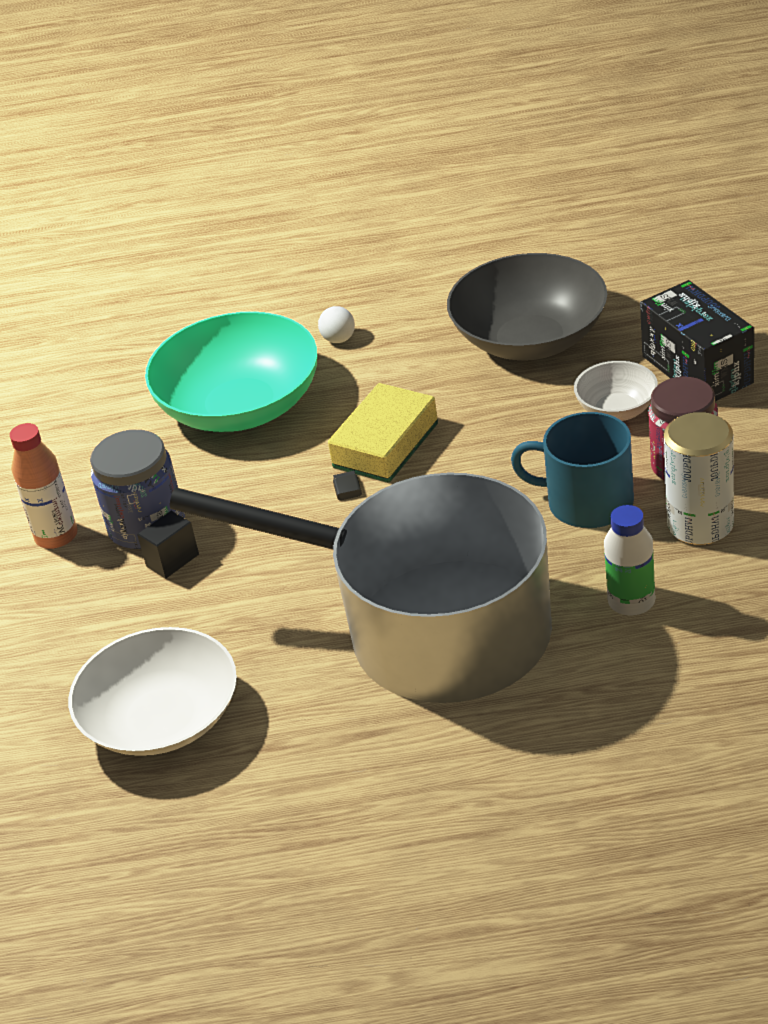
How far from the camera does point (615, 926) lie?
1.574 m

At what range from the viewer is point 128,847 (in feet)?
5.585

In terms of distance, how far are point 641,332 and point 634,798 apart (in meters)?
0.644

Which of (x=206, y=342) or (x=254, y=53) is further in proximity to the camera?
(x=254, y=53)

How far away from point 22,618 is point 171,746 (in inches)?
11.53

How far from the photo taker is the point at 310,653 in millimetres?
1859

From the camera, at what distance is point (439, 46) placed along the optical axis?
9.100ft

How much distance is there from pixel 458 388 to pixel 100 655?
1.796 feet

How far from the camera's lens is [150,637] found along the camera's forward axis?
1.855 metres

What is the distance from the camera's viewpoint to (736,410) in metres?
2.060

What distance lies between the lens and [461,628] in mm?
1723

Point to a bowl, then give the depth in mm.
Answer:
[232,370], 2220 mm

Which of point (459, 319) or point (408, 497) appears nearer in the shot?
point (408, 497)

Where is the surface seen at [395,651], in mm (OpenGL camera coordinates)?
(11, -128, -1759)

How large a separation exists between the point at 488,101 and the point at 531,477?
84.3 centimetres

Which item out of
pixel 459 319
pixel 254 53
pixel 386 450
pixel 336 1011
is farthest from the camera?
pixel 254 53

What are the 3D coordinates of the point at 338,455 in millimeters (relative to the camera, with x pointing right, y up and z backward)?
(-49, 60, -2052)

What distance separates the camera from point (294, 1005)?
5.098 ft
